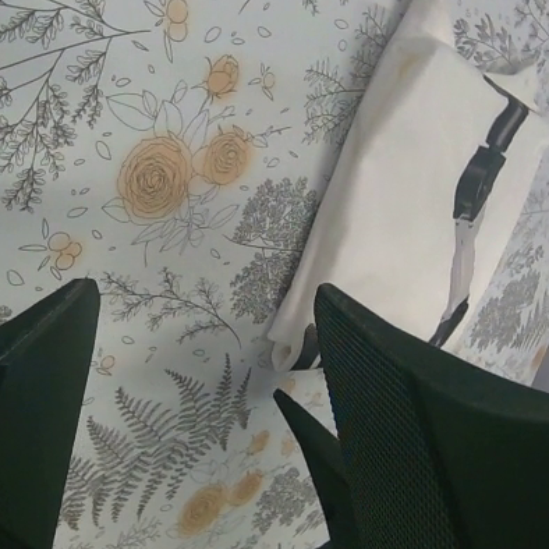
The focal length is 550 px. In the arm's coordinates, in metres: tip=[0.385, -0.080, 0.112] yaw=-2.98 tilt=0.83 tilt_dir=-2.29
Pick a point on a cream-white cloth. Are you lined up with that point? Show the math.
Cream-white cloth: at (382, 236)
Where the gripper would land, going straight down: (49, 202)
Error right in the image ≈ 0.196 m
Error up in the image ≈ -0.058 m
Image right, in the arm's axes = (cos(yaw), sin(yaw)) = (cos(-2.98), sin(-2.98)) = (-0.987, -0.161)
Image up, in the arm's axes = (-sin(yaw), cos(yaw)) = (0.161, -0.987)
Move = error right × image right + error up × image up = 0.196 × (-0.987, -0.161) + (-0.058) × (0.161, -0.987) = (-0.203, 0.026) m
New position = tip + move = (0.385, -0.080) + (-0.203, 0.026) = (0.182, -0.054) m
Length of the move = √((-0.203)² + 0.026²) = 0.205 m
Lined up (within 0.02 m)? 0.205 ≥ 0.02, so no
